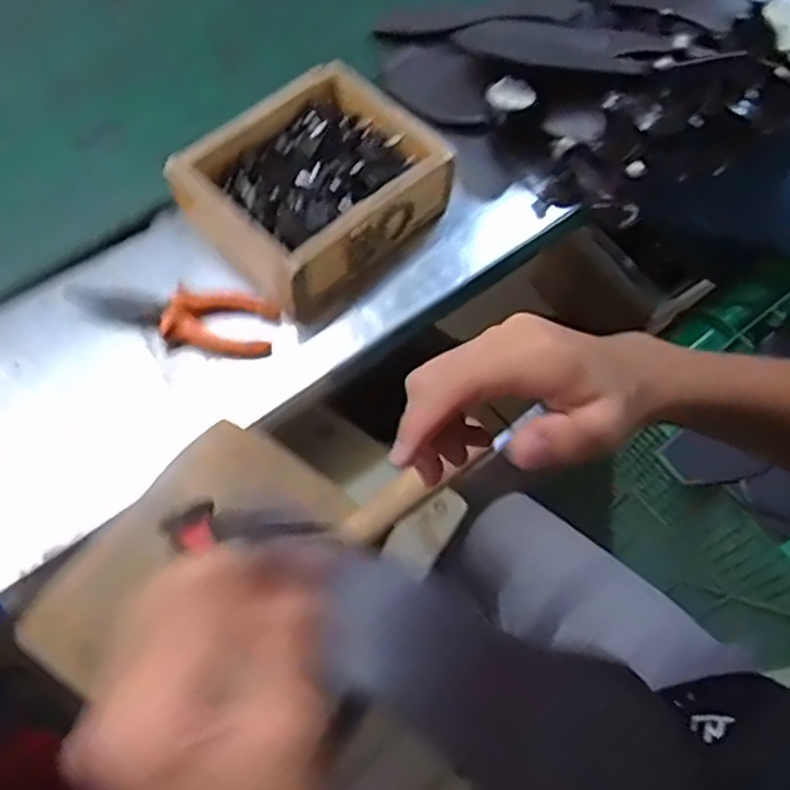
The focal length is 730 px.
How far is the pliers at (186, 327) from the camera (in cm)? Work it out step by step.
Opposite edges: (66, 294), (280, 317)
True size across the line of sight ≈ 16.6 cm
Size in pixels = √((280 − 66)² + (317 − 294)²) = 215 px
Depth = focal length × true size ÷ size in pixels = 730 × 16.6 ÷ 215 = 56.4 cm
